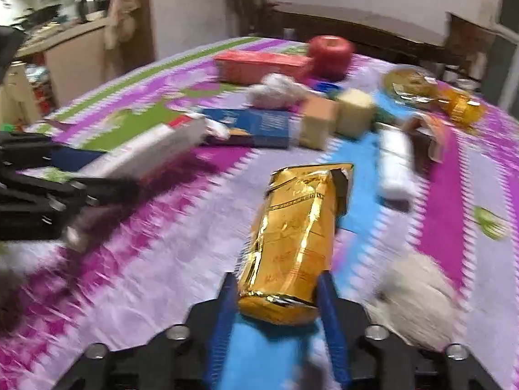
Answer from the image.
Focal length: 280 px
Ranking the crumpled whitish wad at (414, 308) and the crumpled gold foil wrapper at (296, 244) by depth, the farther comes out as the crumpled gold foil wrapper.
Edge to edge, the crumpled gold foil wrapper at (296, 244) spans 45 mm.
